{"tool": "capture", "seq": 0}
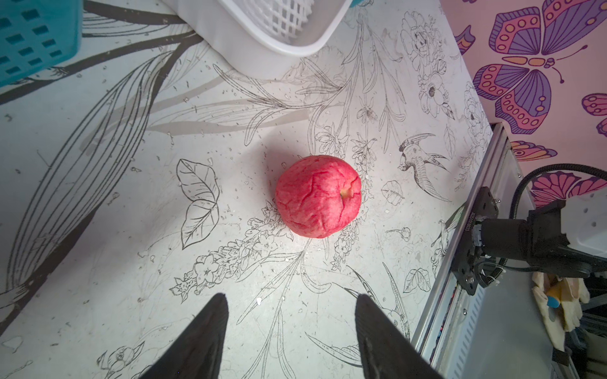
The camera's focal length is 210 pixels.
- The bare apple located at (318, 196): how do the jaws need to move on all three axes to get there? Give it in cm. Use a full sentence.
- Getting the fingertips onto the bare apple located at (318, 196) requires moving 1.8cm to the right, 1.0cm up and 7.6cm forward.
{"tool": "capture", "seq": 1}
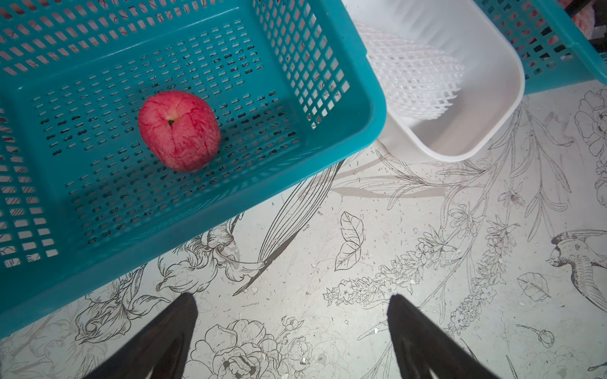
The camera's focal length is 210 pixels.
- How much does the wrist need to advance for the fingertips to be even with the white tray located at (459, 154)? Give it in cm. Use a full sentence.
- The remaining forward travel before the fingers are even with the white tray located at (459, 154) is 14.4cm.
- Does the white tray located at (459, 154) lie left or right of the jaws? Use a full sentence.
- Horizontally, the white tray located at (459, 154) is offset from the gripper to the right.
